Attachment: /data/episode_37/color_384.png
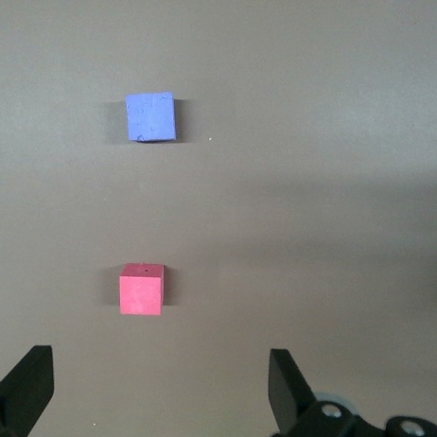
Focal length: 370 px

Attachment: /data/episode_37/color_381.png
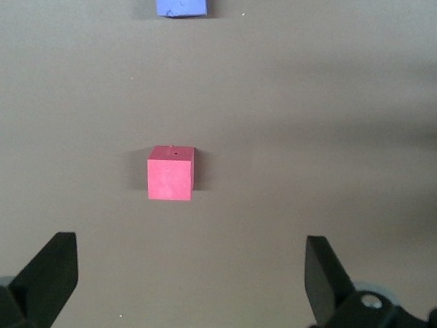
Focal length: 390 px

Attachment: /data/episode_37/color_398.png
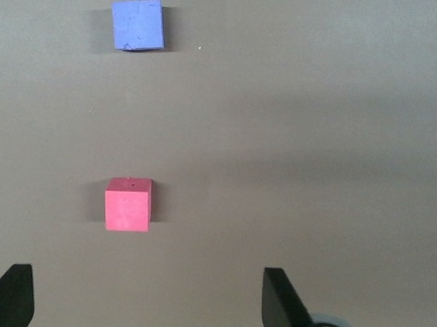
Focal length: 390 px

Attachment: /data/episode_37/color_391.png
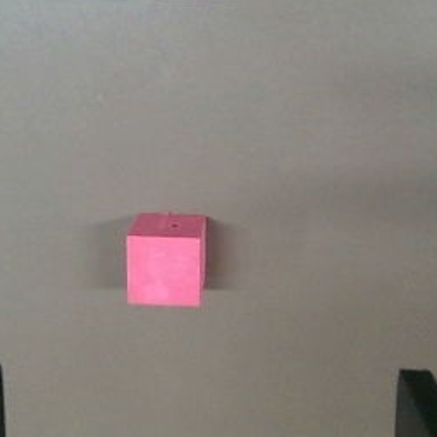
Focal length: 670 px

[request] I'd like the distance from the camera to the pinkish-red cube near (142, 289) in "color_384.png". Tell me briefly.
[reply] Roughly 533mm.
